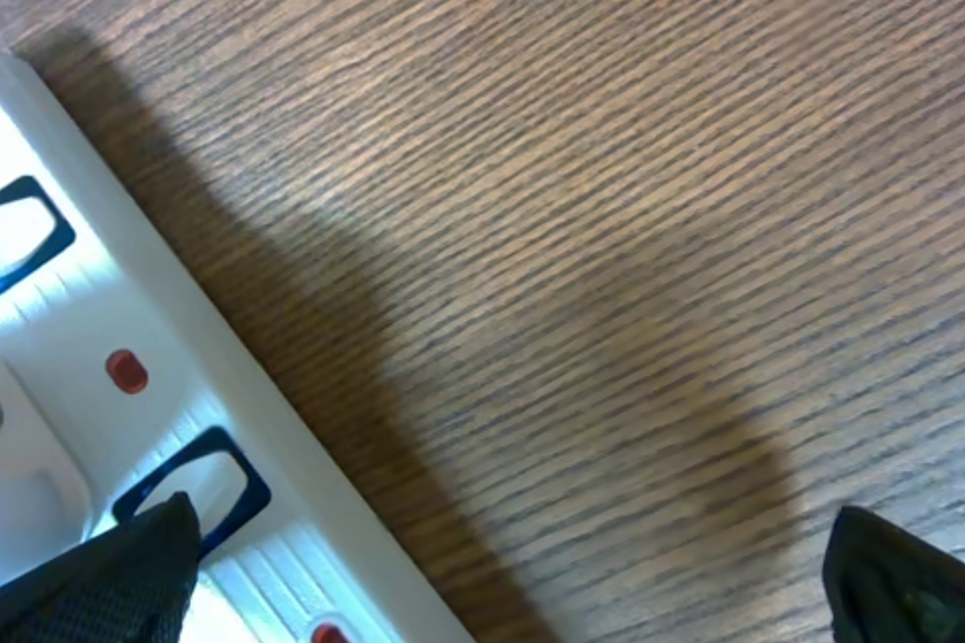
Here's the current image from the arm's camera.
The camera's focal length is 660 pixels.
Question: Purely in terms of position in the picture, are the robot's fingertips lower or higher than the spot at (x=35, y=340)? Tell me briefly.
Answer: The robot's fingertips are lower in the picture.

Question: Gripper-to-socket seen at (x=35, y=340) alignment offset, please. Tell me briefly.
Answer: I'd say 7.9 centimetres to the left and 2.0 centimetres up.

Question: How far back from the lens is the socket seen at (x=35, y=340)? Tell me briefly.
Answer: The socket seen at (x=35, y=340) sits about 10.8 centimetres away.

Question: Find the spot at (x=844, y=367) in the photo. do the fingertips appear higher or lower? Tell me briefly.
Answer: The fingertips are lower in the photo.

